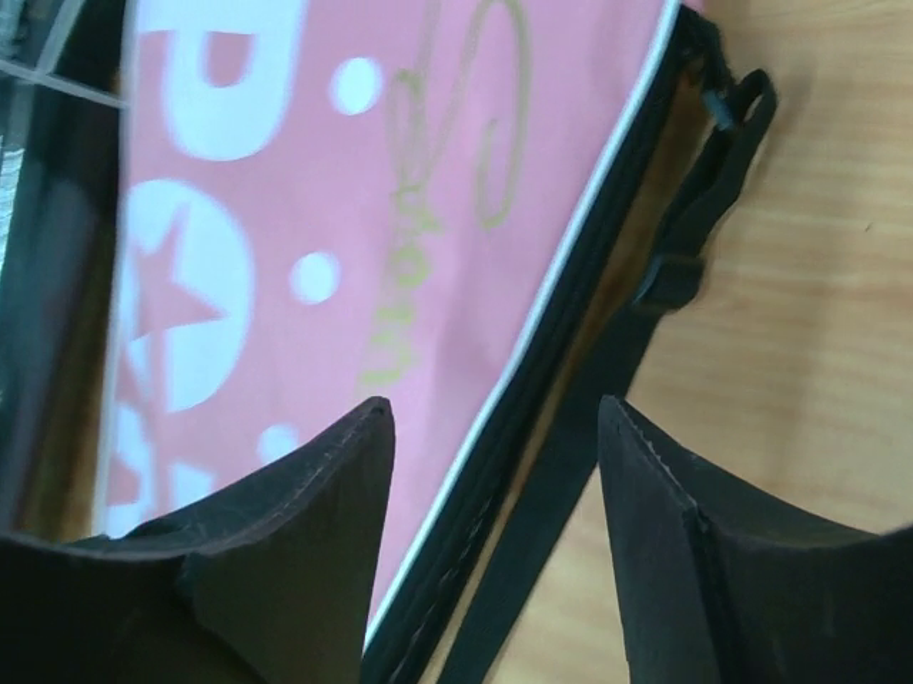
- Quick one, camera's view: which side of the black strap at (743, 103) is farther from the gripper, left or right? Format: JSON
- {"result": "right"}
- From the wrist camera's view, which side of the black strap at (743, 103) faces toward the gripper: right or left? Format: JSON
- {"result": "left"}
